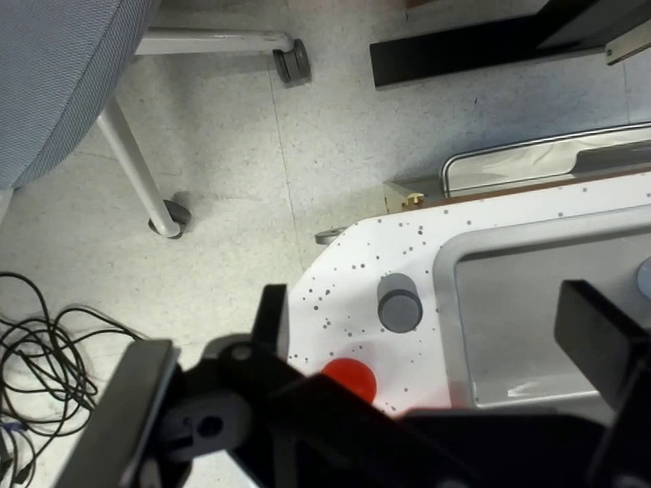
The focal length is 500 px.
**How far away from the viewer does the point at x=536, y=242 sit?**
34.4 cm

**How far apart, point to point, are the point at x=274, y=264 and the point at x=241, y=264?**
6.3 cm

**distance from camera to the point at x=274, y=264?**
94.2 cm

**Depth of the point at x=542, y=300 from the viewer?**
40.9 cm

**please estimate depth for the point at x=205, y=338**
98.5 cm

